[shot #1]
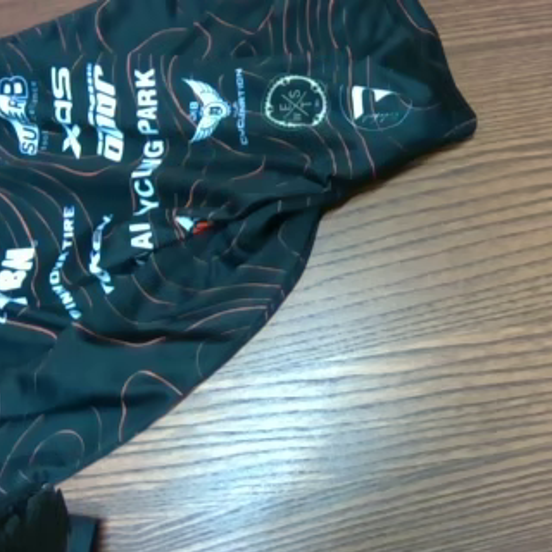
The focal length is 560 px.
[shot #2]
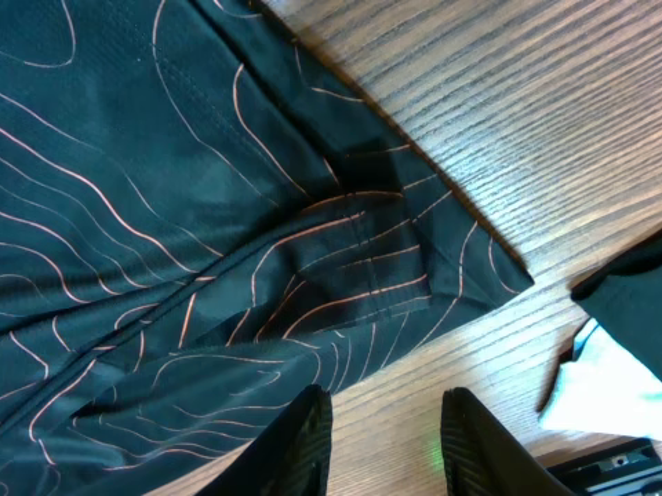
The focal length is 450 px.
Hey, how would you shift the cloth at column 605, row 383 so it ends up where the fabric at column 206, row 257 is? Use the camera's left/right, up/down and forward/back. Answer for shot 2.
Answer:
left: 18.6 centimeters, up: 7.0 centimeters, back: 7.4 centimeters
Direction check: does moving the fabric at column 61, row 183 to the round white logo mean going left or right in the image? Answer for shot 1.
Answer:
right
